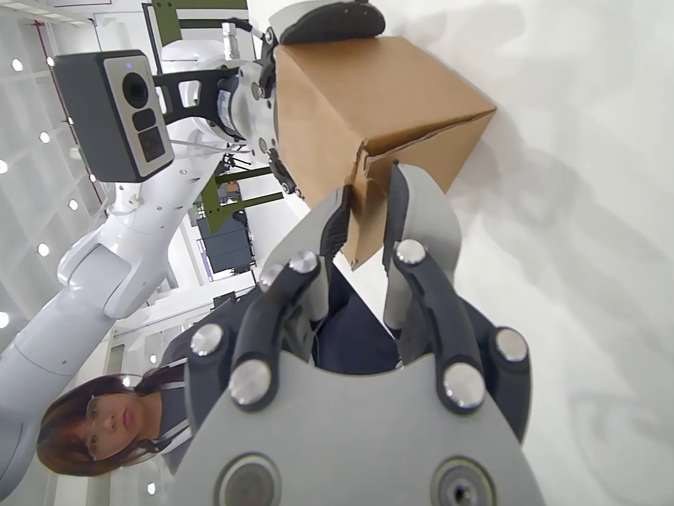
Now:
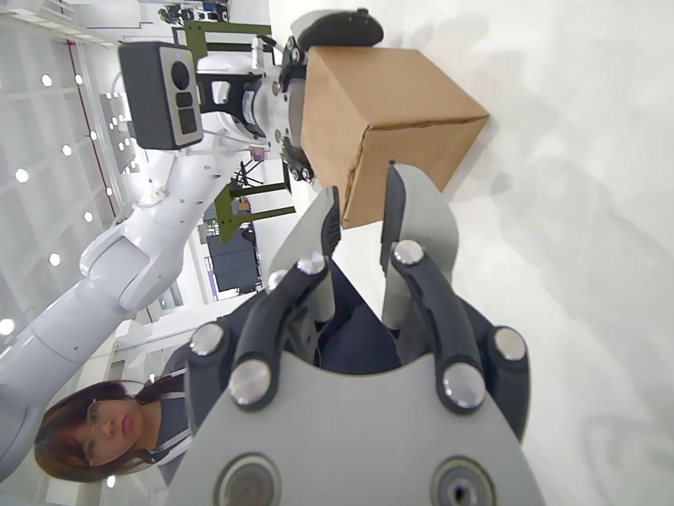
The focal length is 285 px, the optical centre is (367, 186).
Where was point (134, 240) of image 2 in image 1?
[111, 247]
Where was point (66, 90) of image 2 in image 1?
[38, 74]
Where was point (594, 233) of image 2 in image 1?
[621, 269]
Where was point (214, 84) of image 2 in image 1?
[181, 85]
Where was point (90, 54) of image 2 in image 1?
[60, 34]
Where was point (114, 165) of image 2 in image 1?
hidden
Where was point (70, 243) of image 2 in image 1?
[58, 232]
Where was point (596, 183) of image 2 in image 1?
[630, 215]
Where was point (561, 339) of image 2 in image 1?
[574, 367]
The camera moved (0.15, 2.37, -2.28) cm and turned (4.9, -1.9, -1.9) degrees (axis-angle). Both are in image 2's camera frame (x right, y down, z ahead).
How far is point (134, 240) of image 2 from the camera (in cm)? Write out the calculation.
Same point in image 1: (111, 247)
Lens distortion: too large to triangulate
Depth ≈ 36.9 cm
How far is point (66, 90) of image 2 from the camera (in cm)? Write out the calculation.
Same point in image 1: (38, 74)
Lens distortion: too large to triangulate
Depth ≈ 513.2 cm
